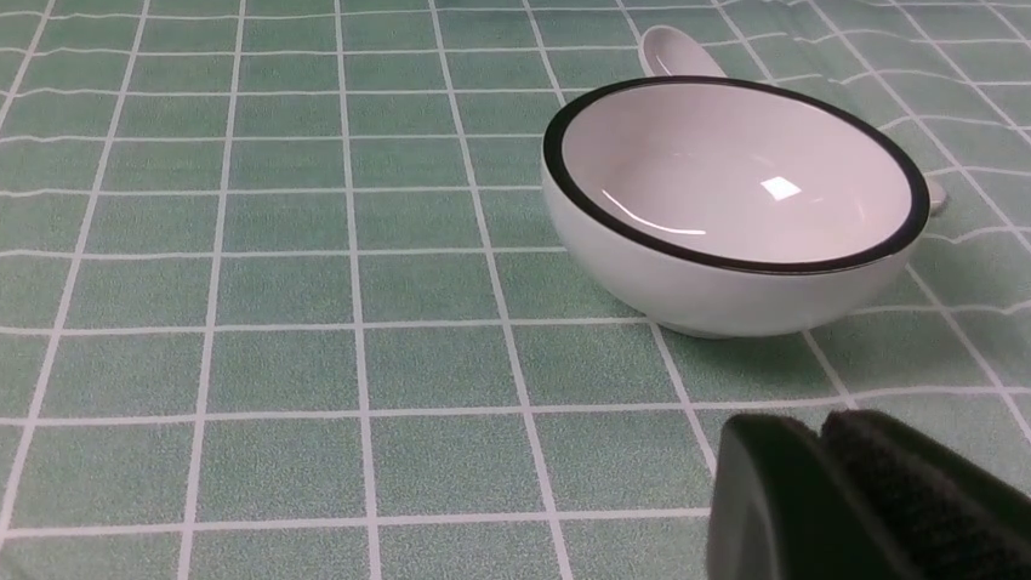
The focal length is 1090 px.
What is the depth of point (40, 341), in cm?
34.1
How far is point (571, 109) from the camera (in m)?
0.363
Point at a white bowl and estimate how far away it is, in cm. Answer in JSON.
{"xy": [735, 202], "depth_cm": 36.5}
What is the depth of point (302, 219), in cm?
39.9
